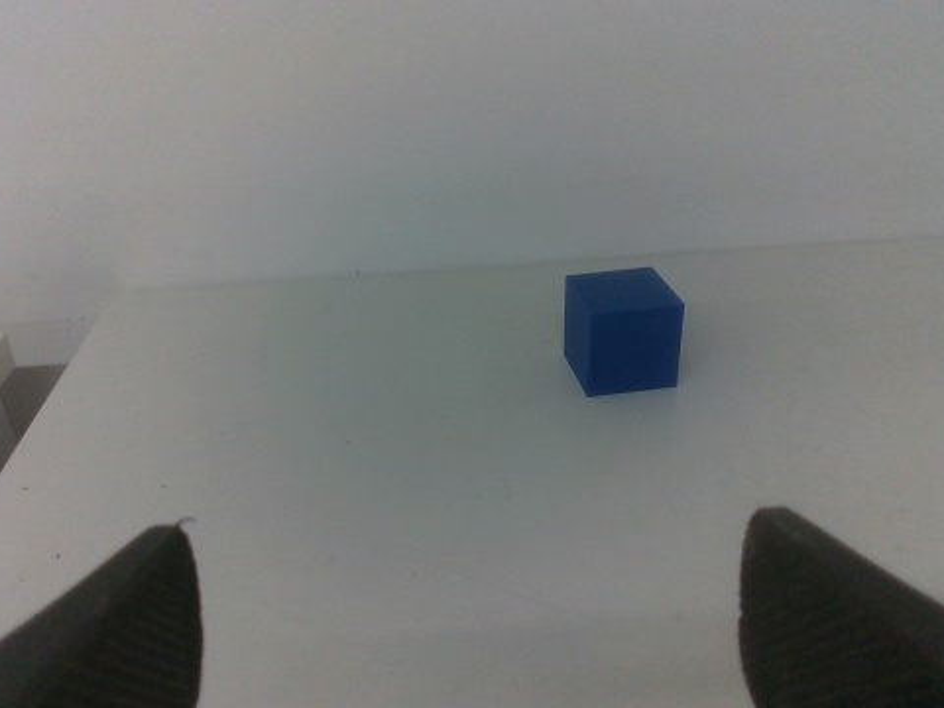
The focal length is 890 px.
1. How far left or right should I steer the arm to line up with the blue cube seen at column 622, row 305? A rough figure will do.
Roughly 4 inches to the right.
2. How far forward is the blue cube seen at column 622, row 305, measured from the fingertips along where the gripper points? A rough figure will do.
13 inches forward.
